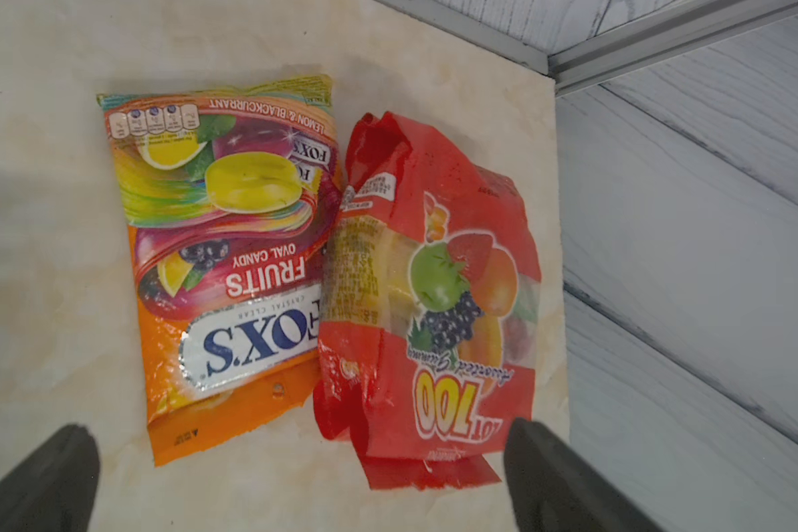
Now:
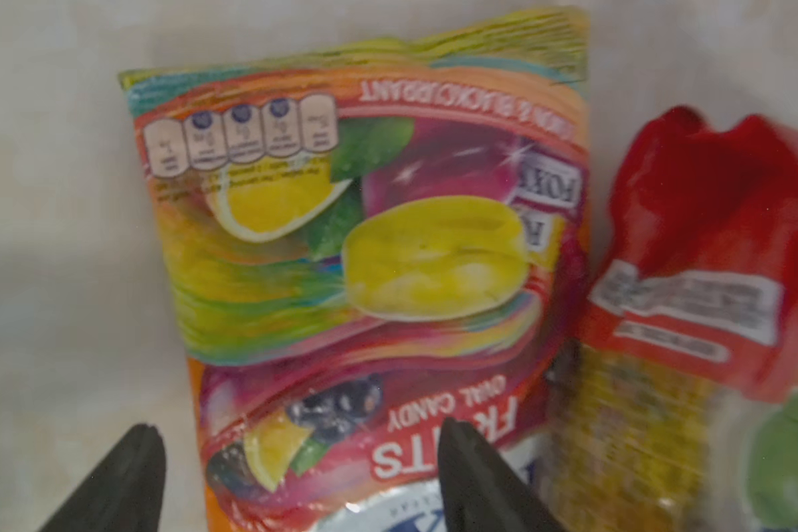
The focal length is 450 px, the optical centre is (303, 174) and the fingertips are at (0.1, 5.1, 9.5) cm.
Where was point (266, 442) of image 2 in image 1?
[169, 269]
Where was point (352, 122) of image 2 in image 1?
[205, 115]
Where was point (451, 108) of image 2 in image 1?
[254, 112]
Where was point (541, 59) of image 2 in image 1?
[301, 94]
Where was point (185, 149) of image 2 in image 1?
[127, 126]
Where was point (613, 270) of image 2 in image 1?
[346, 191]
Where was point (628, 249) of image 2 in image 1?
[351, 180]
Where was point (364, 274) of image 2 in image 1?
[216, 187]
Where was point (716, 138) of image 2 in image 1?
[377, 124]
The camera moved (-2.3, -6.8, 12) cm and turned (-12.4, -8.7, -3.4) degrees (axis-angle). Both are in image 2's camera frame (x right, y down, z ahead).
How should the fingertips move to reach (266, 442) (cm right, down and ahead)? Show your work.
Same point in image 1: (169, 269)
Lens distortion: small
Without the rotation = (169, 269) rotated by (12.4, 8.7, 3.4) degrees = (241, 163)
Shift in y = 163 - 442 = -279 px
Pixels from centre = 163 - 174 = -11 px
Depth = (focal length * move down - pixels from centre * move ahead) / shift = (450 * (-6.8) - (-11) * 12) / (-279) = (-3060 - (-132)) / (-279) = -2928 / (-279) = 10.5 cm
Right of the camera: about -0.9 cm
Down from the camera: about 5.8 cm
From the fingertips = (right, down, depth) - fingertips = (-0.9, 5.8, 10.5) - (0.1, 5.1, 9.5) = (-1.0, 0.7, 1.0) cm
Between the fingers? maybe
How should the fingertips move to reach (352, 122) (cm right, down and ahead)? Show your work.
Same point in image 1: (205, 115)
Lens distortion: small
Without the rotation = (205, 115) rotated by (12.4, 8.7, 3.4) degrees = (278, 10)
Shift in y = 10 - 122 = -112 px
Pixels from centre = 10 - 174 = -164 px
Depth = (focal length * move down - pixels from centre * move ahead) / shift = (450 * (-6.8) - (-164) * 12) / (-112) = (-3060 - (-1968)) / (-112) = -1092 / (-112) = 9.8 cm
Right of the camera = (x - centre x) * depth / focal length = (352 - 303) * 9.8 / 450 = 1.1 cm
Down from the camera = (y - centre y) * depth / focal length = (122 - 174) * 9.8 / 450 = -1.1 cm
From the fingertips = (right, down, depth) - fingertips = (1.1, -1.1, 9.8) - (0.1, 5.1, 9.5) = (1.0, -6.2, 0.3) cm
Between the fingers? no
